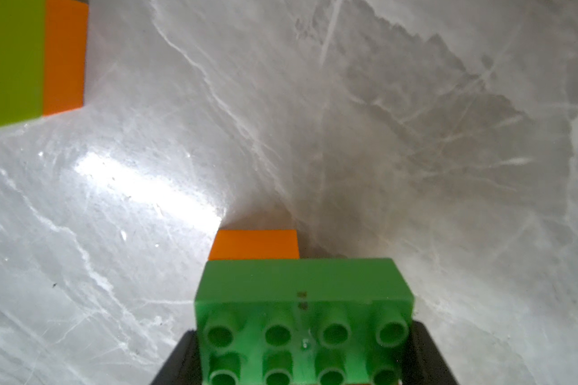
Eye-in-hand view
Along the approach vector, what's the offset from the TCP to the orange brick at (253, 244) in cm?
2.7 centimeters forward.
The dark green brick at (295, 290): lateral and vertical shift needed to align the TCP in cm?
0.5 centimeters right and 2.0 centimeters up, roughly.
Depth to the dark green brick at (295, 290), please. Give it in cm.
8.8 centimeters, roughly.
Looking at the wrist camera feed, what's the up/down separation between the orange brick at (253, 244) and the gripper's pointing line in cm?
1.6 centimeters up relative to the gripper axis.
